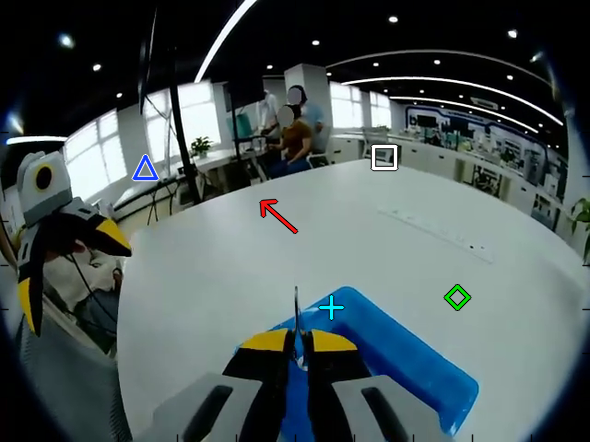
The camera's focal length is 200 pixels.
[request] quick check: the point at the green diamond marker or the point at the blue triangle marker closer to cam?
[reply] the point at the green diamond marker
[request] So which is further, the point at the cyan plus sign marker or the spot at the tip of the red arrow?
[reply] the spot at the tip of the red arrow
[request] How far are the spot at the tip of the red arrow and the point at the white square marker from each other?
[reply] around 2525 mm
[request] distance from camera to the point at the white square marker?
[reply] around 2422 mm
